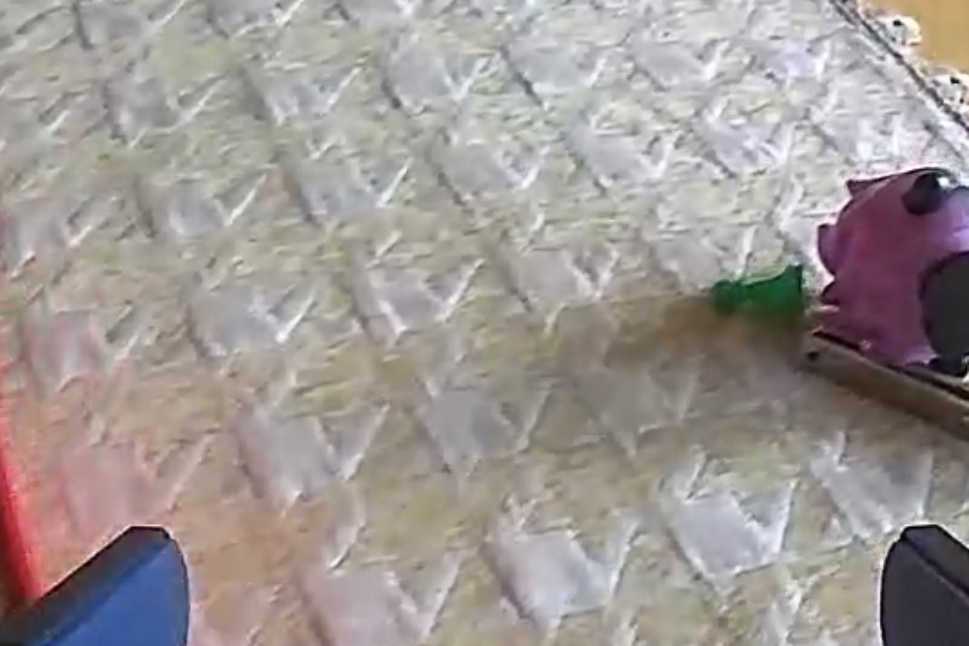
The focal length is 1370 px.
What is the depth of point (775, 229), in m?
0.400
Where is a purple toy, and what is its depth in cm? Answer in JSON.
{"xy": [910, 254], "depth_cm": 33.5}
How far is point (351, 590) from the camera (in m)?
0.290
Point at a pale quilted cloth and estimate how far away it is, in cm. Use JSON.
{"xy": [334, 124], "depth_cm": 40.3}
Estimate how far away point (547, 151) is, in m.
0.409
